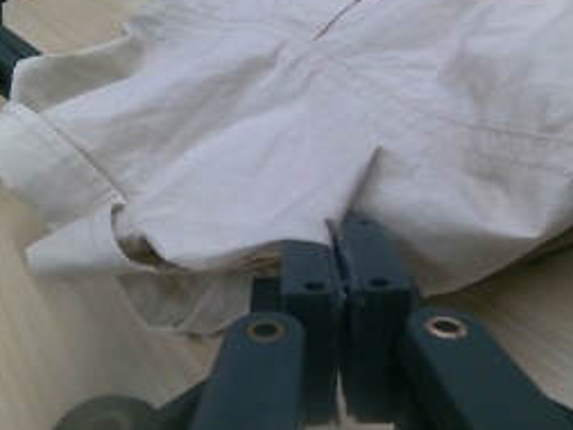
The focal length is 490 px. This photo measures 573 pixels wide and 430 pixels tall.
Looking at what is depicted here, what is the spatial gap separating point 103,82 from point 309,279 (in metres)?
0.204

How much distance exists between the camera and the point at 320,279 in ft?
0.271

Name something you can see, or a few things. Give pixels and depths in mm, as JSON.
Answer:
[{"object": "garment", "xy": [390, 75], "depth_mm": 185}]

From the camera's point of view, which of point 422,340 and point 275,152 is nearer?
point 422,340

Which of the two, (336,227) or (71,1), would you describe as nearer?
(336,227)

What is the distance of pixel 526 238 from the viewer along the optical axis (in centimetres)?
11.5

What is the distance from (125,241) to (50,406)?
0.214 ft

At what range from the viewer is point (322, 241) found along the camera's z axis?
0.344 feet

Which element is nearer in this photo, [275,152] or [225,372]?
[225,372]

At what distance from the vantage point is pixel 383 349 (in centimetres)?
7.8

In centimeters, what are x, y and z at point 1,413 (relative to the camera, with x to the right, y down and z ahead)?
(-10.1, 7.0, 17.1)

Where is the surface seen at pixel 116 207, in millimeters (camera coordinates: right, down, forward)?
(-58, -3, 167)

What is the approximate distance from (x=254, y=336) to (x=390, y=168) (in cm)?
9.1

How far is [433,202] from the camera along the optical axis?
0.128 m

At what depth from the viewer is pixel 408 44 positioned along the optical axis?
193 mm

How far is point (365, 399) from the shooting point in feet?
0.263

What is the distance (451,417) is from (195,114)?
0.166 metres

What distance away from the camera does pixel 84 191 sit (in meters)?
0.186
